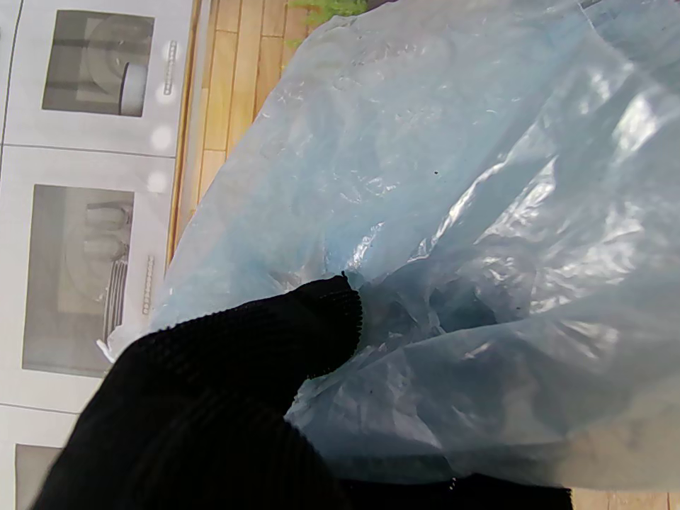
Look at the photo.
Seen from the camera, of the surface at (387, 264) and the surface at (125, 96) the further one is the surface at (125, 96).
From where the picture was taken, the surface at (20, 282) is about 420mm away.
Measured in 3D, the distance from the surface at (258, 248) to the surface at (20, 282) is 448mm.
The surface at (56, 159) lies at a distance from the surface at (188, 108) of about 166mm.
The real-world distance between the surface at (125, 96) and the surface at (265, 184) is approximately 405mm.
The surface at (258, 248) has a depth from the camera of 137mm.
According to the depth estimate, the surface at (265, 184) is 149mm from the camera.
